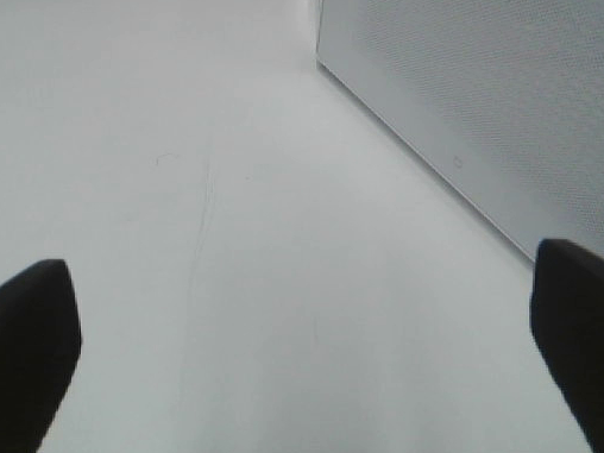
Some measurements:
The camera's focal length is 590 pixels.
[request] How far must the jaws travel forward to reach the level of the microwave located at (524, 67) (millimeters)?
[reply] about 243 mm
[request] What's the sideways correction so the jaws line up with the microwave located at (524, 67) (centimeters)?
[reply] right by 13.3 cm
